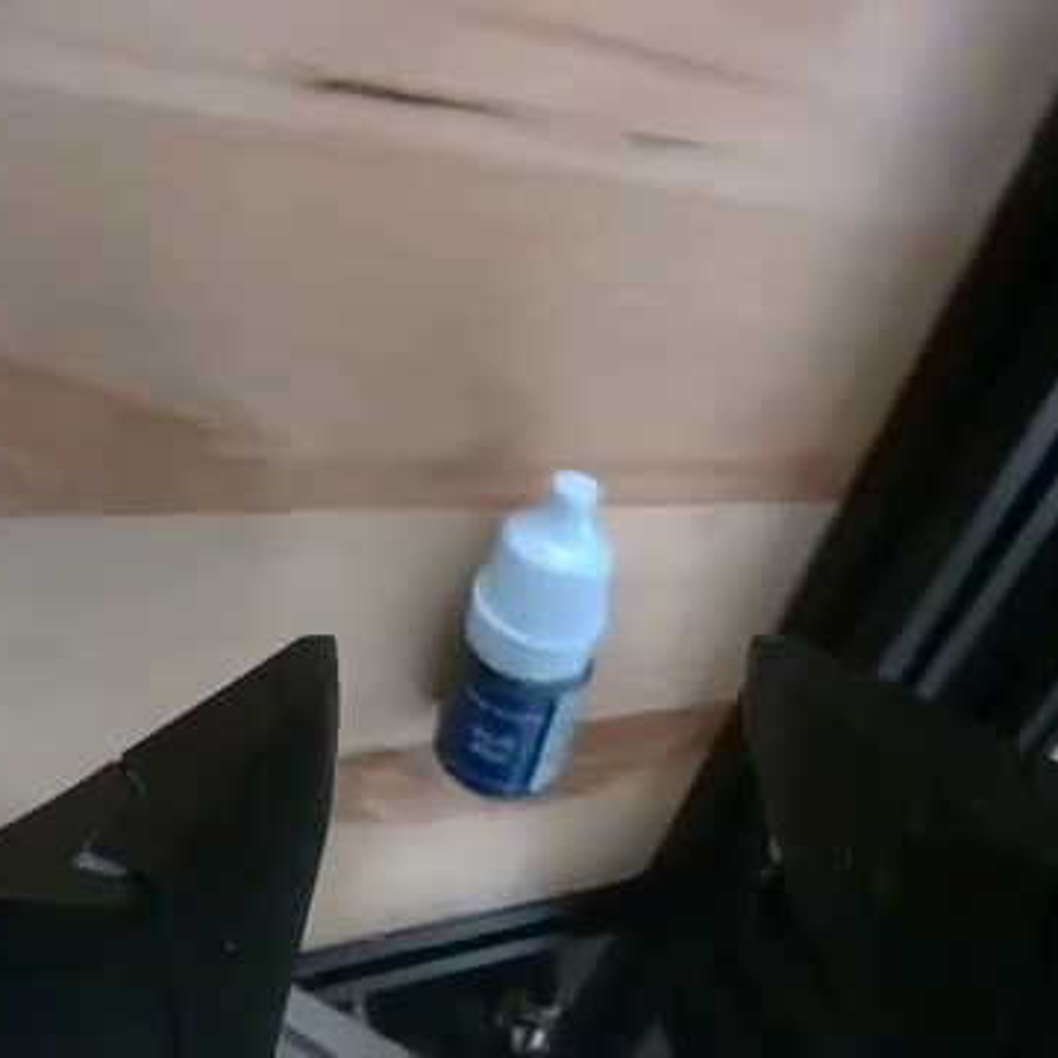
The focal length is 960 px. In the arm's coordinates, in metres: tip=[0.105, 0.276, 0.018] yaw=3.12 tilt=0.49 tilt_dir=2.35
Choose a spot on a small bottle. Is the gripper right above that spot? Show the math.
Small bottle: pixel (542, 586)
Spot straight below the gripper: (512, 596)
Error right in the picture ~ 0.004 m
Error up in the picture ~ 0.001 m
Picture right, in the arm's axes = (cos(yaw), sin(yaw)) = (cos(3.12), sin(3.12)) = (-1.000, 0.022)
Picture up, in the arm's axes = (-sin(yaw), cos(yaw)) = (-0.022, -1.000)
Move = error right * picture right + error up * picture up = 0.004 * (-1.000, 0.022) + 0.001 * (-0.022, -1.000) = (-0.004, -0.001) m
New position = tip + move = (0.105, 0.276) + (-0.004, -0.001) = (0.101, 0.275) m
Length of the move = sqrt((-0.004)**2 + (-0.001)**2) = 0.004 m
Lined up (within 0.02 m)? 0.004 < 0.02, so yes
